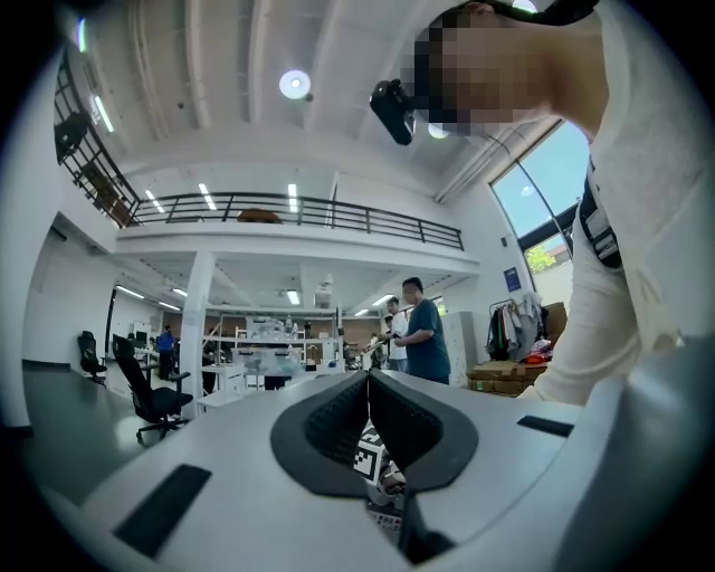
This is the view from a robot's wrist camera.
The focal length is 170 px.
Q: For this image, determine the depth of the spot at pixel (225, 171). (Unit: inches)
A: about 137.9 in
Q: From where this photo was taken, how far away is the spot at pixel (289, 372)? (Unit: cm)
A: about 194.5 cm
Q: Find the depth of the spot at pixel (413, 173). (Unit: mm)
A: about 4321 mm
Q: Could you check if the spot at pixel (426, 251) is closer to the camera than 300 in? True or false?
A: true
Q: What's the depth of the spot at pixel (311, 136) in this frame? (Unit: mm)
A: about 3360 mm
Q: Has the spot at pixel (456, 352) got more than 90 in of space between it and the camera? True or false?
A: true
